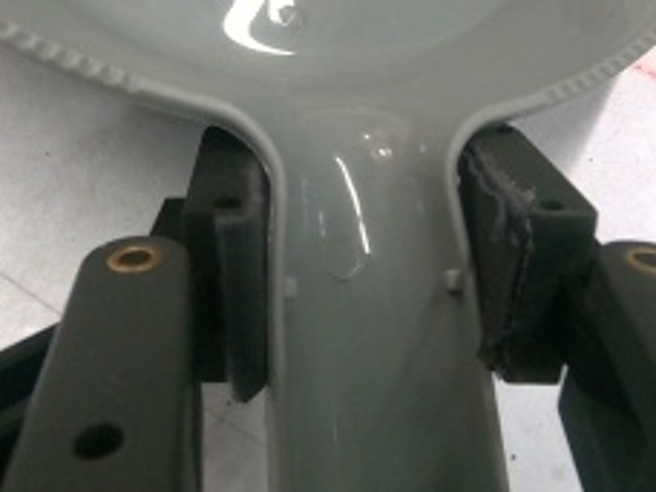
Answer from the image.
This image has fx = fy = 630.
Operator: Depth-wise, which is further back, the surface at column 199, row 214 or the dustpan at column 340, row 10?
a) the surface at column 199, row 214
b) the dustpan at column 340, row 10
Robot: b
Operator: Depth estimate for the surface at column 450, row 102, please.
a) 10.6cm
b) 6.5cm
Robot: a
Operator: does the surface at column 450, row 418 sit closer to the lens than the surface at column 231, row 79 does
a) No
b) Yes
Robot: b
